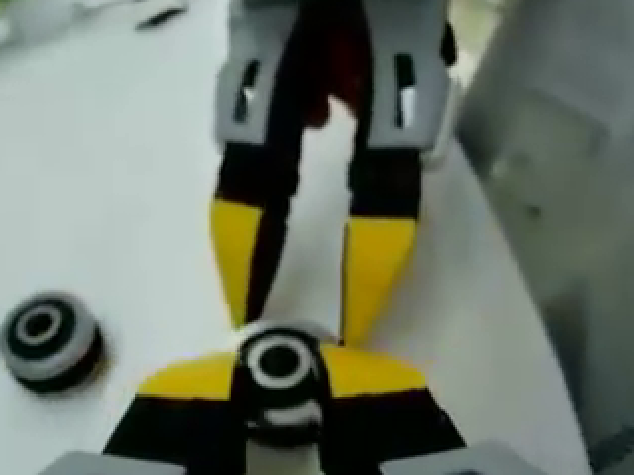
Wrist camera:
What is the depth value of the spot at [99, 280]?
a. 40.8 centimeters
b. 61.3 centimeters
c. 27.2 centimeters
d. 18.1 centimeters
d. 18.1 centimeters
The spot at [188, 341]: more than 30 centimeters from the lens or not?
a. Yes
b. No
b. No
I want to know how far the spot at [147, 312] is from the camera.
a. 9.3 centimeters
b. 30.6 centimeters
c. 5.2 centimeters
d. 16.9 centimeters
d. 16.9 centimeters
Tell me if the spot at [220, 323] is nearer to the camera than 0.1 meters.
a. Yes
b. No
b. No
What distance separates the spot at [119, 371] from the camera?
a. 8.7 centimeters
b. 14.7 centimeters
b. 14.7 centimeters
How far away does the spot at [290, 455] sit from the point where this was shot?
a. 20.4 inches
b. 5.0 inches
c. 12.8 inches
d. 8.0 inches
b. 5.0 inches
